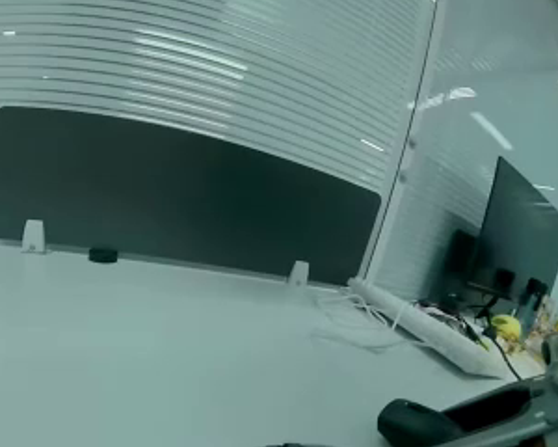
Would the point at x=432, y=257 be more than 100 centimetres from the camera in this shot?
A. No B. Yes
A. No
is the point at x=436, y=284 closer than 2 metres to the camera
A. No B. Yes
B. Yes
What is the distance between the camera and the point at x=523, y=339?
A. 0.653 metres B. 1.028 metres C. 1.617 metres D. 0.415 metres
A. 0.653 metres
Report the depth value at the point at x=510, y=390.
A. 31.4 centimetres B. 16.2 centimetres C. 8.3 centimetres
B. 16.2 centimetres
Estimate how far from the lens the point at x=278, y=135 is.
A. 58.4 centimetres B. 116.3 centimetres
A. 58.4 centimetres
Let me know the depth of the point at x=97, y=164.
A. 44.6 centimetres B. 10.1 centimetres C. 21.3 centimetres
A. 44.6 centimetres
